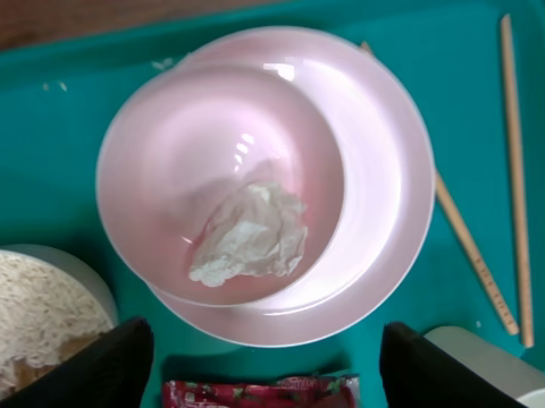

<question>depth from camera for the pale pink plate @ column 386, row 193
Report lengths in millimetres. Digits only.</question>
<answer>237</answer>
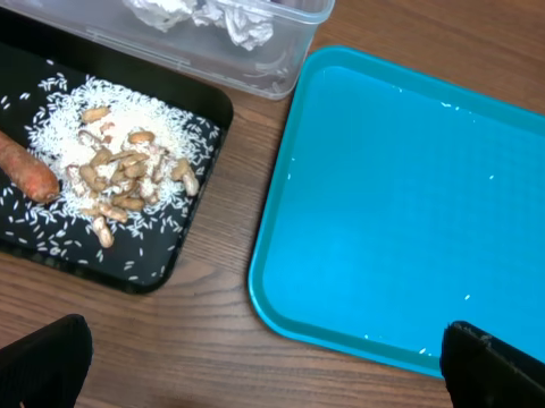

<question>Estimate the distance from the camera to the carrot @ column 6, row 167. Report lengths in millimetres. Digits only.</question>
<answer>283</answer>
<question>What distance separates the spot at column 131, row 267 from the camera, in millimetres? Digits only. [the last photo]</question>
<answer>301</answer>
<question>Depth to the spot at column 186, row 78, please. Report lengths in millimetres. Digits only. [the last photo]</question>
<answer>319</answer>
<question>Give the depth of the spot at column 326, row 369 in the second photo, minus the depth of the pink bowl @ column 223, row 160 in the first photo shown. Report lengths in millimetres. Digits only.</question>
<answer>91</answer>
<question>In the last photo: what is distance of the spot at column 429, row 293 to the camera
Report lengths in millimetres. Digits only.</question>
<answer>347</answer>
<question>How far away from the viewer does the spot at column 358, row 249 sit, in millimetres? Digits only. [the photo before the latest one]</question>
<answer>244</answer>
